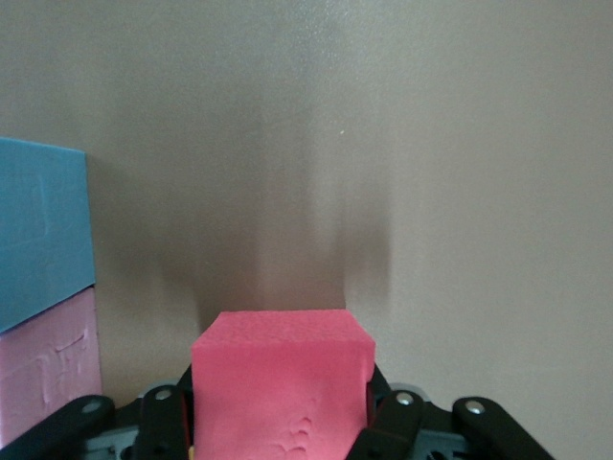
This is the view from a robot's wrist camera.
If you measured straight from the light blue block seen at (x=43, y=230) to the red block seen at (x=281, y=379) with a ruler, what would you get (inches)? Just the number.
4

Is pixel (x=76, y=70) or the red block seen at (x=281, y=379) the nearer one?
red block seen at (x=281, y=379)

Quick one: pixel (x=153, y=183) or pixel (x=280, y=405), which is farther out from the camera?
pixel (x=153, y=183)

Range to the pink block seen at (x=48, y=364) (inches)? Just the number.
5

Which is nearer in depth, pixel (x=252, y=296) or the light blue block seen at (x=43, y=230)?
light blue block seen at (x=43, y=230)

